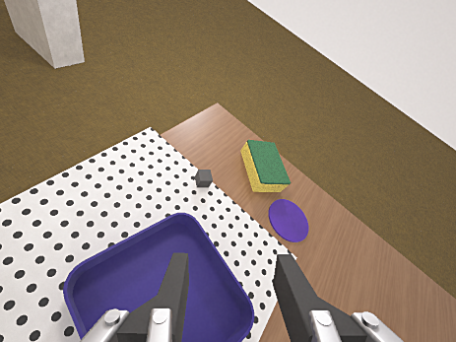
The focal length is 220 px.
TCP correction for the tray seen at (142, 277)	Left 10.7 centimeters, down 15.4 centimeters.
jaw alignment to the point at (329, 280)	Right 20.5 centimeters, down 23.9 centimeters.
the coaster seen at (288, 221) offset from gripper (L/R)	Right 14.1 centimeters.
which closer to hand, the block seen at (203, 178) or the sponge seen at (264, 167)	The block.
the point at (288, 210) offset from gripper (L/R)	Right 14.7 centimeters.
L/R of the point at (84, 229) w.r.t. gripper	Left.
